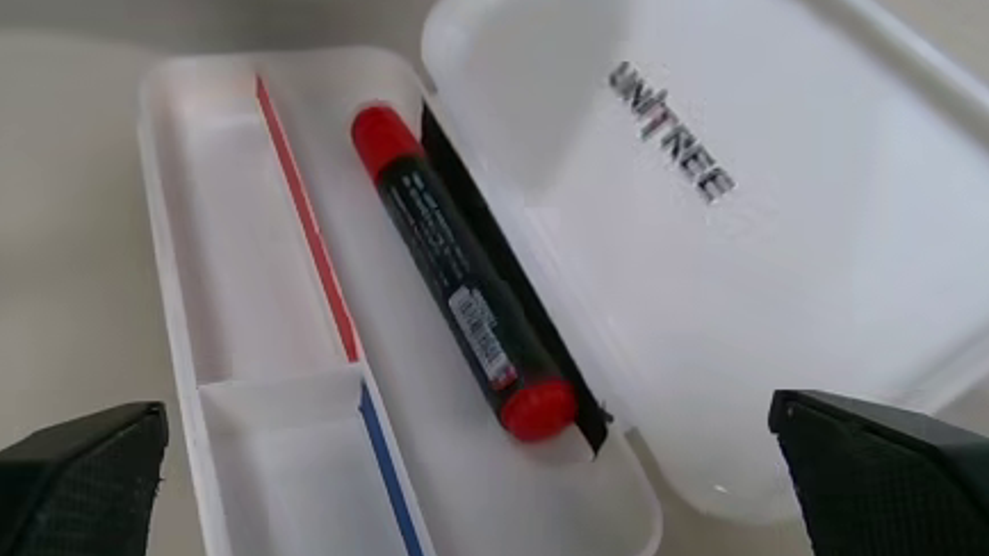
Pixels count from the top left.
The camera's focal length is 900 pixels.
> I need the width of the red marker at pixel (522, 386).
15 mm
